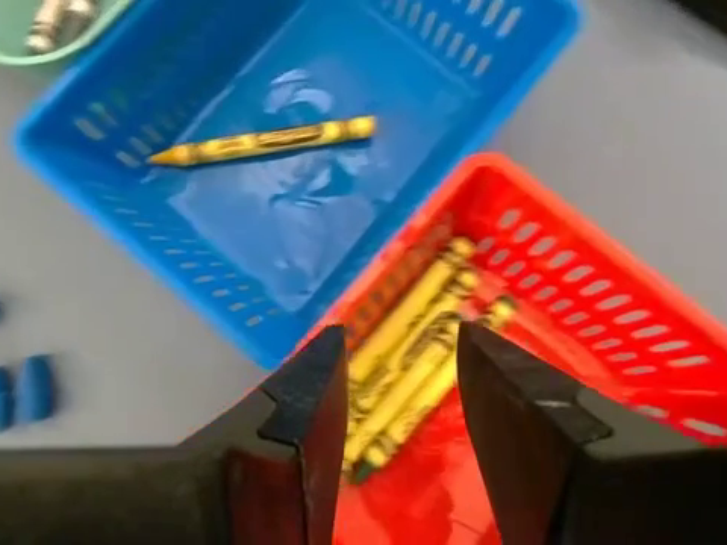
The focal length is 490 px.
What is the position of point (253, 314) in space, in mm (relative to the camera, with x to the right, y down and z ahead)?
(-36, 14, 161)

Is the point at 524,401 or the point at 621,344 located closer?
the point at 524,401

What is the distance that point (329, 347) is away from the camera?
93mm

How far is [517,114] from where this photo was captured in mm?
214

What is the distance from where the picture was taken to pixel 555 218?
0.485ft

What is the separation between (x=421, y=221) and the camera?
146mm

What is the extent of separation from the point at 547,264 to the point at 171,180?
149 mm

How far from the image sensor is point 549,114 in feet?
0.704

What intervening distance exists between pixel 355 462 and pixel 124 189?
0.134 meters

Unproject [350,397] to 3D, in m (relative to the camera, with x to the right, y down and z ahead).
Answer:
(-0.005, 0.046, 0.182)

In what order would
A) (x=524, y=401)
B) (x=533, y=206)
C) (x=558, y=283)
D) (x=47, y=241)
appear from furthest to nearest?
(x=47, y=241) > (x=558, y=283) > (x=533, y=206) > (x=524, y=401)

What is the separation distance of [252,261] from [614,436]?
0.522 ft

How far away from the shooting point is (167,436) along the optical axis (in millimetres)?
190

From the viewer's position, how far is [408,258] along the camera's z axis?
15.8cm

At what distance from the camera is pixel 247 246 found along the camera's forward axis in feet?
0.653

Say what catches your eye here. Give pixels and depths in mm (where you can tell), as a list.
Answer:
- blue tray (479, 91)
- red tray (659, 317): 150 mm

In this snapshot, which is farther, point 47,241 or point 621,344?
point 47,241

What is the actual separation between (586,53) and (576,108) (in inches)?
1.04
